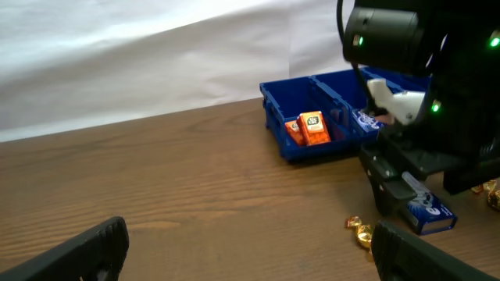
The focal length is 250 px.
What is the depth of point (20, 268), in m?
0.06
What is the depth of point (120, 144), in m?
0.51
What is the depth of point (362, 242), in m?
0.26
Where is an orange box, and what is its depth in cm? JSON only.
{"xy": [311, 123], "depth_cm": 39.5}
